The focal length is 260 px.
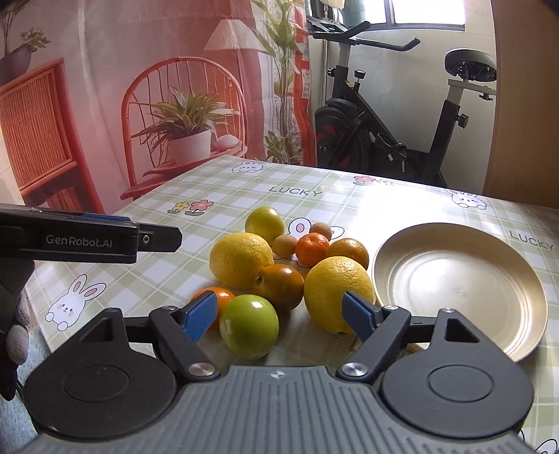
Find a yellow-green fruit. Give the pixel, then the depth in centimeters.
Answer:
(265, 221), 29.9 centimeters

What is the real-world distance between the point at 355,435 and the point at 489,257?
0.31 meters

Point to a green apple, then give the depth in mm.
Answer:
[249,326], 177 mm

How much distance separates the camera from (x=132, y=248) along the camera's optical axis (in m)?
0.13

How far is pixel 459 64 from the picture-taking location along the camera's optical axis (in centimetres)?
55.5

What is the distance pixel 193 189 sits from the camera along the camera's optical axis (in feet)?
1.67

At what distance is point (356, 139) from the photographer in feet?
3.81

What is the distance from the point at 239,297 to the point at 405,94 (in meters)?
1.40

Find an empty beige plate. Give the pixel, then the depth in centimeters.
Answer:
[458, 283], 22.1 centimeters

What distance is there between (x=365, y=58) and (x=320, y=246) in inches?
56.25

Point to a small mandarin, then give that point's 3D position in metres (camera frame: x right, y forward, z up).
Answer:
(312, 249), at (0.036, 0.268, -0.020)

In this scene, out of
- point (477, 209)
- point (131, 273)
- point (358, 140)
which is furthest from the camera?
point (358, 140)

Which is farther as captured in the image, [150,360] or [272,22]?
[272,22]

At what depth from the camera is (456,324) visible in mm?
70

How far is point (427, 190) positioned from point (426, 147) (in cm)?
98.3

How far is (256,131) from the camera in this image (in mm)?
915

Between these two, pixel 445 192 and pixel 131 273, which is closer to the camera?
pixel 131 273

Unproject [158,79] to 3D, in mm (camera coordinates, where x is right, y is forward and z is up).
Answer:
(-337, 598, 430)

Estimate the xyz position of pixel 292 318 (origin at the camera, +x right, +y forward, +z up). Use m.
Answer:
(0.013, 0.222, -0.078)

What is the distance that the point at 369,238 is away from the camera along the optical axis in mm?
313

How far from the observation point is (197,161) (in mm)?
761
